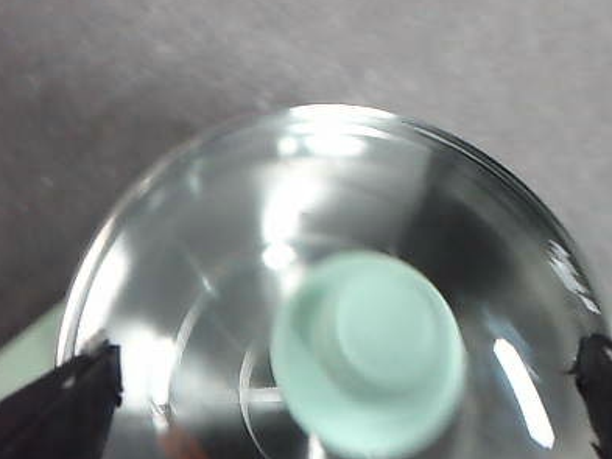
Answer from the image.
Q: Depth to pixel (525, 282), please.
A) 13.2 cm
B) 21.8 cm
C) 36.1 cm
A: B
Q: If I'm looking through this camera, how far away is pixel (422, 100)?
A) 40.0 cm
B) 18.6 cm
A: A
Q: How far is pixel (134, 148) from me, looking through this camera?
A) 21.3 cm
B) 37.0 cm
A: B
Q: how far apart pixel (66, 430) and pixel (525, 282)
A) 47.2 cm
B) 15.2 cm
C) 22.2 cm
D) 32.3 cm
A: B
